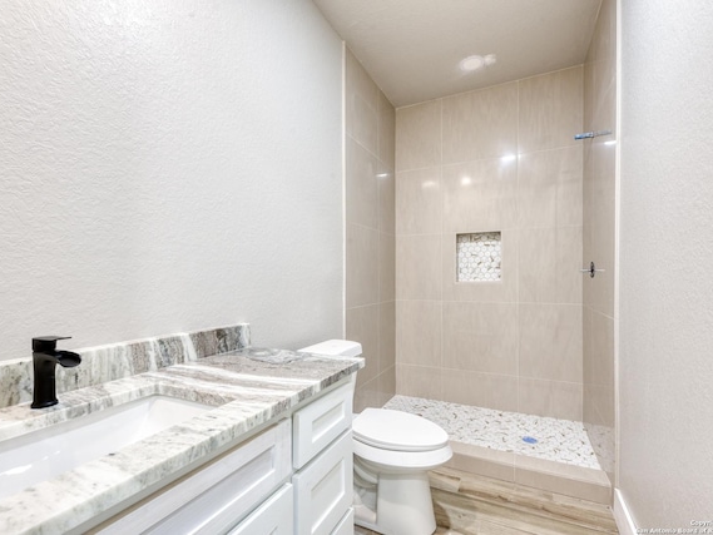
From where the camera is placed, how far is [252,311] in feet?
4.67

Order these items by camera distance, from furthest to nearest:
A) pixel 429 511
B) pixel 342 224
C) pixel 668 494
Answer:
pixel 342 224 > pixel 429 511 > pixel 668 494

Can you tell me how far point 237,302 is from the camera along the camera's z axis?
1.35 m

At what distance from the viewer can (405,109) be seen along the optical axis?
3.00 m

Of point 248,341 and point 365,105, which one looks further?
point 365,105

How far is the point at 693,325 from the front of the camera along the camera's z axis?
91 cm

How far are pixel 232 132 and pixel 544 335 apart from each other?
94.2 inches

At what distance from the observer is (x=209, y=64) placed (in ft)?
4.04

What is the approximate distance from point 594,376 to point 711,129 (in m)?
1.66

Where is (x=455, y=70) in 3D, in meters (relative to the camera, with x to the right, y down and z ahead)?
(0.68, -1.36, 2.49)

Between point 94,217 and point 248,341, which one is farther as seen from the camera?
point 248,341

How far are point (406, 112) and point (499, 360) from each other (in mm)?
2112

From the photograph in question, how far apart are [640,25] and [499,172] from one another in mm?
1367

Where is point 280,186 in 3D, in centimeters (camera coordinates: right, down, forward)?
(-35, -36, 158)

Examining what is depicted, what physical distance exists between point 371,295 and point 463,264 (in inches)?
32.6

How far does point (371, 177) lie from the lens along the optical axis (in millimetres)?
2534

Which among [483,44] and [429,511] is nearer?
[429,511]

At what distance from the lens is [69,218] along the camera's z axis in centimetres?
83

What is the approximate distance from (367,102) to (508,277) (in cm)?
162

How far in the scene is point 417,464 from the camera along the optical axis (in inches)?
57.3

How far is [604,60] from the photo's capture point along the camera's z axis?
186 cm

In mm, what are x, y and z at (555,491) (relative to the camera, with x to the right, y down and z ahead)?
(1010, 1142, 1853)

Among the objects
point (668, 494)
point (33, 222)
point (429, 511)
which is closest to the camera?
point (33, 222)
